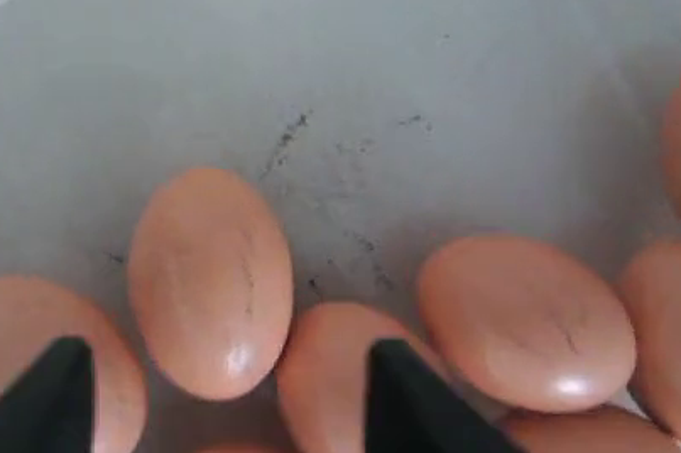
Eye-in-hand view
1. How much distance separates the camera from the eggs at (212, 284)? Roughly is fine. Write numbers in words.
Twenty centimetres.
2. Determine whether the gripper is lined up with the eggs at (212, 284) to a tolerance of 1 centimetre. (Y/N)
N.
